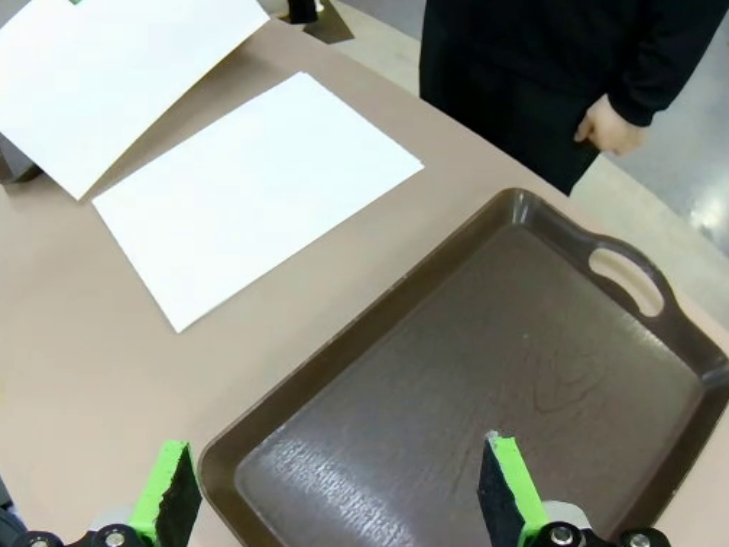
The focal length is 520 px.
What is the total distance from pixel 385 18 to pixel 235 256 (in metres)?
2.088

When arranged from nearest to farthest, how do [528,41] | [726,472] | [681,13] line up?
[726,472]
[681,13]
[528,41]

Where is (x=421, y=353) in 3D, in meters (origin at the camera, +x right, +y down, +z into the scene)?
(0.047, 0.065, 0.422)

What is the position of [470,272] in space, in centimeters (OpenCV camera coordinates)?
(9.5, -0.1, 46.0)

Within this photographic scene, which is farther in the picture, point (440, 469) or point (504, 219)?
point (504, 219)

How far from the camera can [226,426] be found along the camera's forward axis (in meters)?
0.404

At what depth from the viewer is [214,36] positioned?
54.8 cm

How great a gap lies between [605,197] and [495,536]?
1761 millimetres

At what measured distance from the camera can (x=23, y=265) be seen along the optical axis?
19.42 inches

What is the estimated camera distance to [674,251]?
153.6 cm

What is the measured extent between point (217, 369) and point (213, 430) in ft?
0.176

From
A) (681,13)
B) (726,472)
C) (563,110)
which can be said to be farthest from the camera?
(563,110)

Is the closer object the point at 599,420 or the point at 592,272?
the point at 599,420

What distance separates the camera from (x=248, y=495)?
0.366 m

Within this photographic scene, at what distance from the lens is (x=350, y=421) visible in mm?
396

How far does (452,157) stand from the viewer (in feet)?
1.770

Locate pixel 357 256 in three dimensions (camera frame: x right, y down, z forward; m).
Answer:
(-0.006, -0.015, 0.478)

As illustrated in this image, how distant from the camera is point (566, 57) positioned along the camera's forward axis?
63.8 centimetres

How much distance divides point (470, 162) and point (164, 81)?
1.149 feet

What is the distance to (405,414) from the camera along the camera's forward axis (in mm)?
397

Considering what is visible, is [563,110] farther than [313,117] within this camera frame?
Yes

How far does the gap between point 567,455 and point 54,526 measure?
433mm

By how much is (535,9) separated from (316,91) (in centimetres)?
30.8
